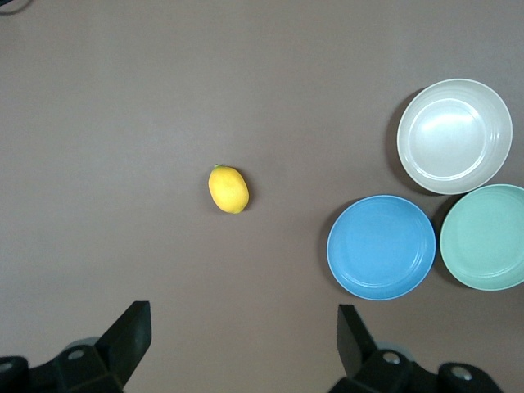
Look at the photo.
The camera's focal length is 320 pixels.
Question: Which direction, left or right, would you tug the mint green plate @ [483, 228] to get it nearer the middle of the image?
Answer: left

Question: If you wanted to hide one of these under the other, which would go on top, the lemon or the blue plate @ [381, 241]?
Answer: the blue plate

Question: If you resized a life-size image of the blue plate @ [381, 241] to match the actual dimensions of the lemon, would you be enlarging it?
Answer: no

